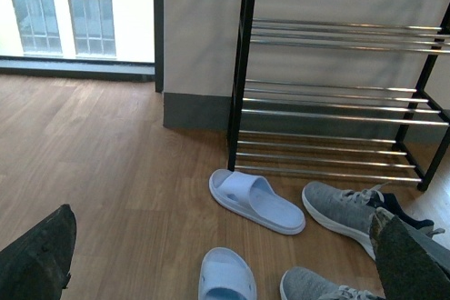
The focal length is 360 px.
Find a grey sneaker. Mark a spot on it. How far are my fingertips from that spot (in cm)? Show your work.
Where the fingertips would meet: pixel (218, 218), depth ≈ 10.2 cm
Grey sneaker: pixel (344, 211), depth ≈ 74.6 cm
Ahead = object depth − fingertip depth = 74.6 − 10.2 = 64.4 cm
Right of the fingertips ≈ 31.5 cm
Down from the fingertips ≈ 12.2 cm
Total distance = √(ahead² + right² + down²) = √(64.4² + 31.5² + 12.2²) = 72.7 cm
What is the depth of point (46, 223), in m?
0.088
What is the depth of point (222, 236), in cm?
74.6
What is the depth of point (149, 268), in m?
0.681
